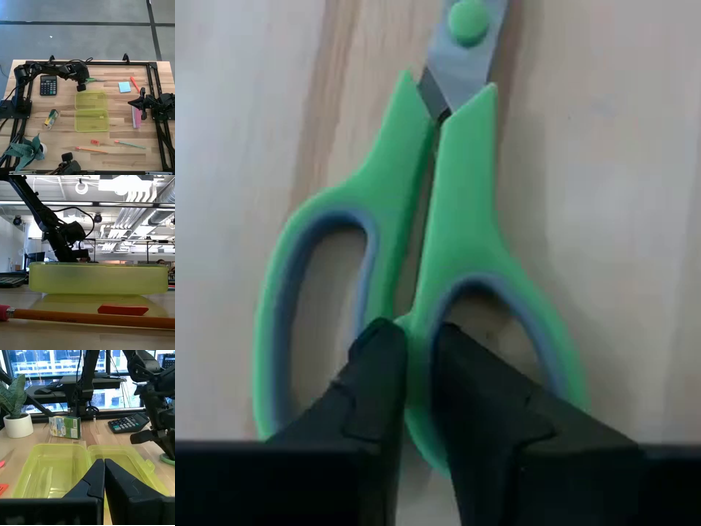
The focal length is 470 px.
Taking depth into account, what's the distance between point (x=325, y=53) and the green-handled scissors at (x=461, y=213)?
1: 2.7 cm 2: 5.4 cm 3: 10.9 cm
2: 5.4 cm
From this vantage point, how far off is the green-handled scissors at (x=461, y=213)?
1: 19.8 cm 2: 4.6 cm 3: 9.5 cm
3: 9.5 cm
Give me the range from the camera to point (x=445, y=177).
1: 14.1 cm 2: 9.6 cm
2: 9.6 cm
